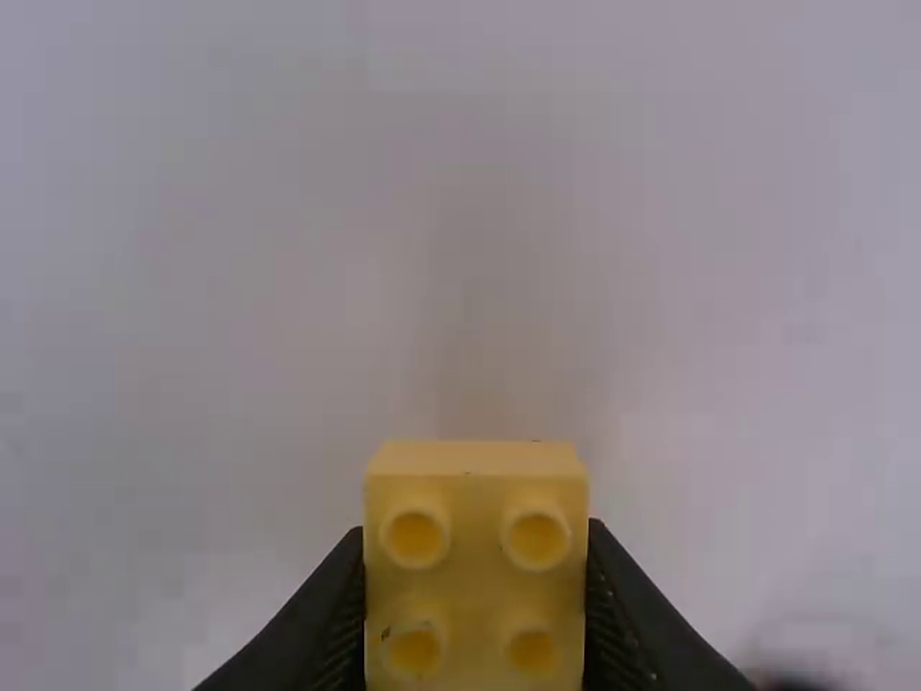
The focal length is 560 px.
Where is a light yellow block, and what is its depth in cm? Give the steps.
Location: (478, 524)
Edges: (366, 566), (584, 566)
Apparent size = 584 - 366 = 218 px
Real size ≈ 3.1 cm
Distance from the camera = focal length * real size / apparent size = 560 * 3.1 / 218 = 8.0 cm
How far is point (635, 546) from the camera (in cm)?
12.5
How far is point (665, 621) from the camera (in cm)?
6.1
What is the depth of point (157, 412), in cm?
11.6
